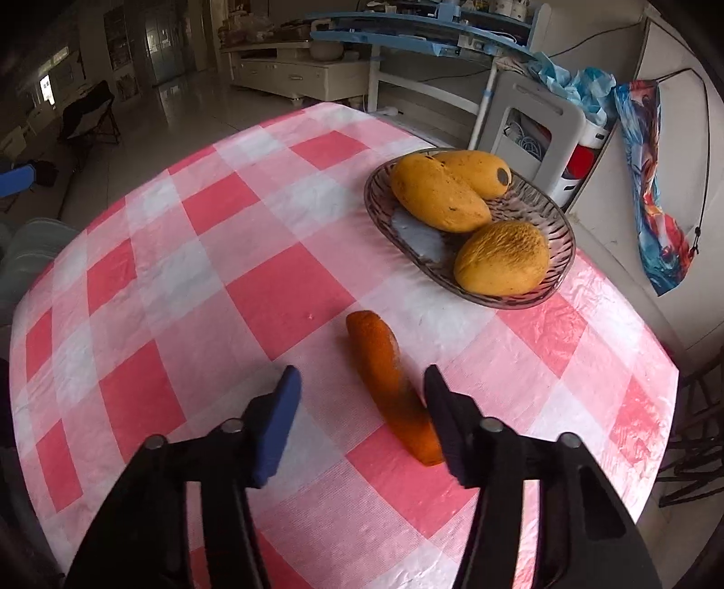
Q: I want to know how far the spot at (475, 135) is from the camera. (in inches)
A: 33.6 inches
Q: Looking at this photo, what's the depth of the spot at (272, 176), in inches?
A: 6.6 inches
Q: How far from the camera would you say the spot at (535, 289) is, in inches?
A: 4.7 inches
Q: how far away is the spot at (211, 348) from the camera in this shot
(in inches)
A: 4.2 inches
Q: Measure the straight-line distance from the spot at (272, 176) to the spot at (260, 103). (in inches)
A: 67.8 inches
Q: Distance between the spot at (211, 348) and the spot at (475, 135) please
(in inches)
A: 43.9 inches
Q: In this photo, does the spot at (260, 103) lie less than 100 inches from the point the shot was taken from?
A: yes
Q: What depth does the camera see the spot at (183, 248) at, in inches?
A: 5.3 inches
